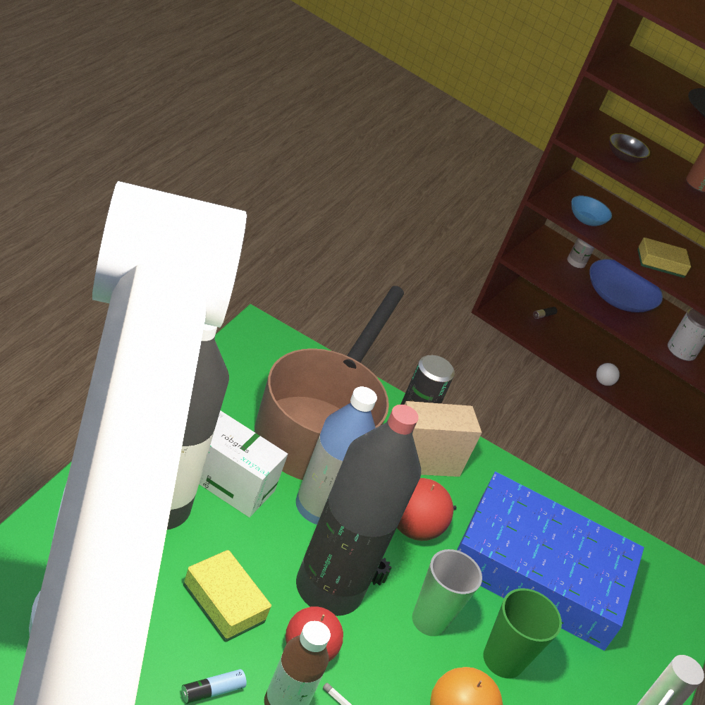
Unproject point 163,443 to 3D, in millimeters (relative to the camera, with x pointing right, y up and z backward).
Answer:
(-128, -61, -790)

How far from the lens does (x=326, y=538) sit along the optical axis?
1.361 meters

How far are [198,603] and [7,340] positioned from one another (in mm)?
1274

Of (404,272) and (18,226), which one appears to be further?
(404,272)

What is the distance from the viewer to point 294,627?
4.396ft

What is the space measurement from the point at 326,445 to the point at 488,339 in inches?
61.60

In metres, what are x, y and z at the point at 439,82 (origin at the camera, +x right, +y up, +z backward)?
(0.292, 0.905, -3.911)

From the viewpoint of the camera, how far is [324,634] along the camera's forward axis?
1234 mm

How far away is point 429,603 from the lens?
4.620ft

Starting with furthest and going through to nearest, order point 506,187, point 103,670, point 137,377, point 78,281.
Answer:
point 506,187
point 78,281
point 137,377
point 103,670

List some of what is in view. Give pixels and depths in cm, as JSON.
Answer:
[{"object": "bottle", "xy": [333, 451], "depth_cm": 144.6}, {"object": "battery", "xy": [213, 686], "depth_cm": 128.7}]

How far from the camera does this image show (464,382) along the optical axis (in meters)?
2.808

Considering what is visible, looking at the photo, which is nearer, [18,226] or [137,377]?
[137,377]

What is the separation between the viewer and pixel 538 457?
2683 mm

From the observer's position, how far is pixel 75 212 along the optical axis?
9.430 ft

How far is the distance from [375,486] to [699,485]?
5.573ft

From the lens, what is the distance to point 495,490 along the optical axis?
5.214 ft

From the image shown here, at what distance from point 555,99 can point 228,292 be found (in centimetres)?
301.6
